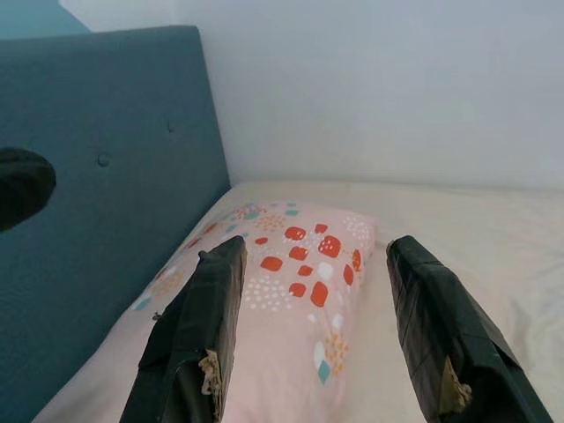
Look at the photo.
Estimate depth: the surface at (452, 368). Somewhere near 6.5 cm.
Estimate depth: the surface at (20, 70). Somewhere near 48.9 cm.
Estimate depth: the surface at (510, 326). Somewhere near 53.3 cm.
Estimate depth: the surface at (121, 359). Somewhere near 40.0 cm.
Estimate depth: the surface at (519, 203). Somewhere near 81.5 cm.
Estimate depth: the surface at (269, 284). Somewhere near 46.5 cm.
